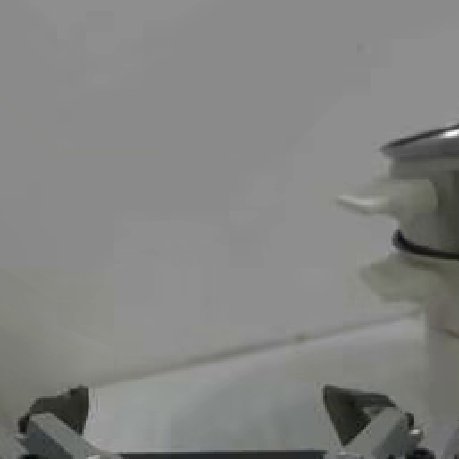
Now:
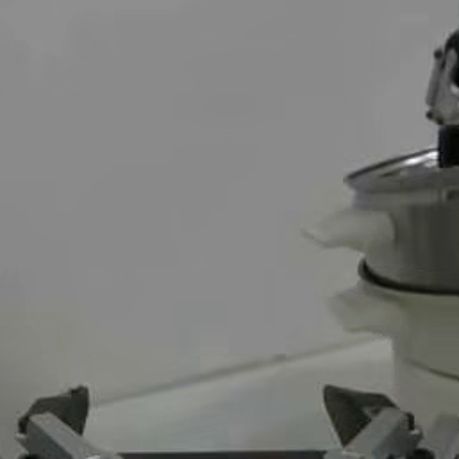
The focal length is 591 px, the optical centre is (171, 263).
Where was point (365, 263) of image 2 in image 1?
[400, 233]
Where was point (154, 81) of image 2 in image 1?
[180, 54]
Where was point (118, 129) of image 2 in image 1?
[143, 102]
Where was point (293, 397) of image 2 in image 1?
[317, 374]
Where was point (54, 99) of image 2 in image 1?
[79, 71]
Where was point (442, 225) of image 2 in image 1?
out of view
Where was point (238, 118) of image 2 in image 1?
[264, 93]
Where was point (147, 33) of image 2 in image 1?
[174, 4]
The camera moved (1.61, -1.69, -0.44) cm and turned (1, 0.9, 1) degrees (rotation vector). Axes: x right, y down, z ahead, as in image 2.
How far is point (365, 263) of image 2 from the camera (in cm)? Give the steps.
Same point in image 1: (400, 233)
Lens distortion: small
Corrected for the turn = (400, 233) rotated by (-1, -0.9, -1) degrees = (389, 240)
Parallax in x = 389 - 365 = 24 px
Pixels from centre = 389 - 171 = 218 px
Depth = (focal length × move right - pixels from centre × move ahead) / parallax = (591 × 1.61 - 218 × (-0.44)) / 24 = (951.51 - (-95.92)) / 24 = 1047.43 / 24 = 43.6 cm
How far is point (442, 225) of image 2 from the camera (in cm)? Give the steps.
Same point in image 1: out of view, so can't triangulate
Estimated depth ≈ 34.0 cm
